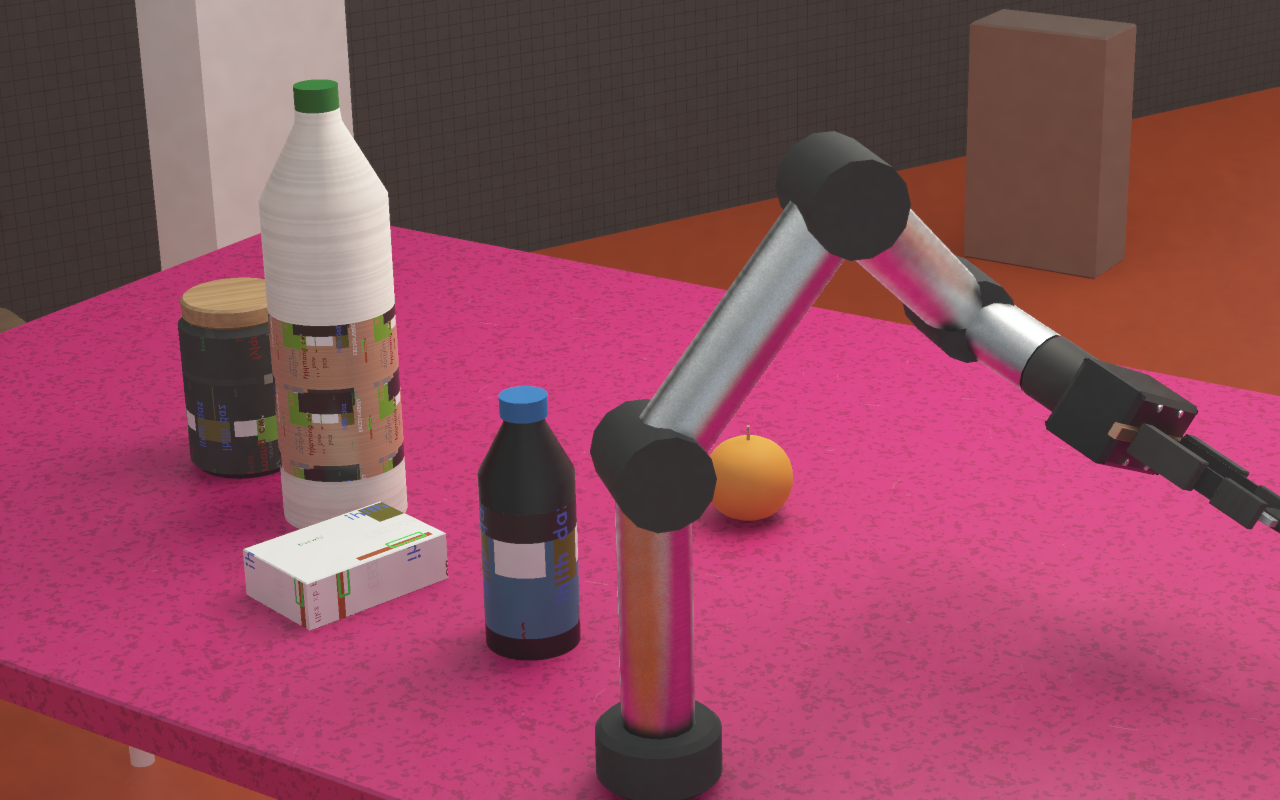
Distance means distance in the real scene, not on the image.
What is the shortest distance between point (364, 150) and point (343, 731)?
10.029ft

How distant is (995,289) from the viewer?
1536 millimetres

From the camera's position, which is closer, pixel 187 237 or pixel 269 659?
pixel 269 659

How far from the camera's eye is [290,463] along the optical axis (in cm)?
170.3

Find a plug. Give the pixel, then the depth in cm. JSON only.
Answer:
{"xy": [1271, 518], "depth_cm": 141.9}

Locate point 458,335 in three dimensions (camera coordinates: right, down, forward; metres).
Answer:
(-0.155, -0.055, 2.086)

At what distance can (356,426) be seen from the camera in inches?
66.19

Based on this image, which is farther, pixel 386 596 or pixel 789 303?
pixel 386 596

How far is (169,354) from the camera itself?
205.8 cm

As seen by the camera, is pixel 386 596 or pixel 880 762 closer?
pixel 880 762

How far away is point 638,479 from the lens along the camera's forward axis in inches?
50.63

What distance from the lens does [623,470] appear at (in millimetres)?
1282

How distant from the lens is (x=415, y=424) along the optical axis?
1897mm

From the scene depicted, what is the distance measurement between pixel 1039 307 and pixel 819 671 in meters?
2.899

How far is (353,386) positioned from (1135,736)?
58.3 cm

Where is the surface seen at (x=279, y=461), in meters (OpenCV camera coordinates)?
(-0.267, 0.046, 1.805)

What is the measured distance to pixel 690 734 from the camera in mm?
1360

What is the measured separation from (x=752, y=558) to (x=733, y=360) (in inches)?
15.39
